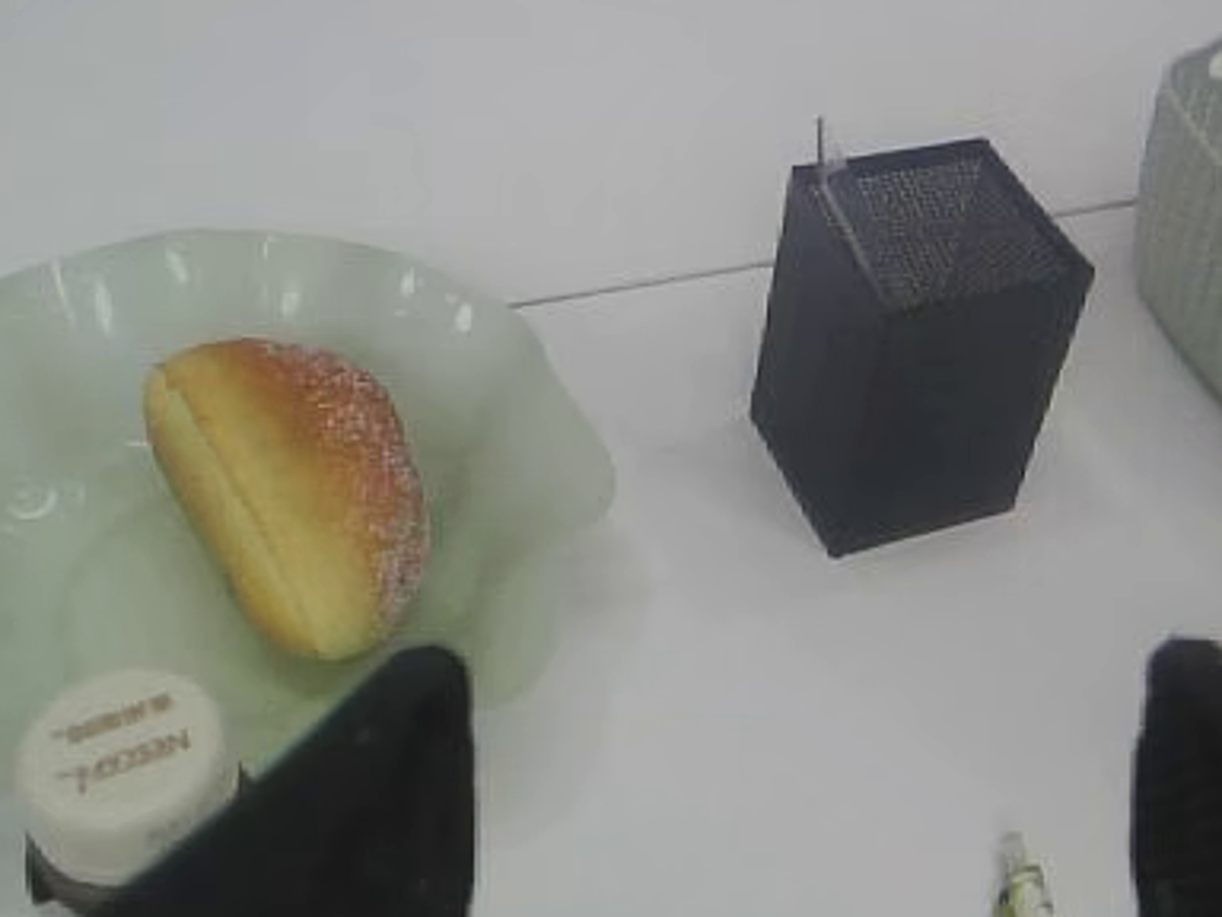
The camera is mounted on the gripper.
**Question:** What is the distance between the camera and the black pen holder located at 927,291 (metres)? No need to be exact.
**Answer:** It's roughly 0.45 m from the lens.

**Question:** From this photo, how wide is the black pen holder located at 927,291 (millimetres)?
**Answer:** Roughly 94 mm.

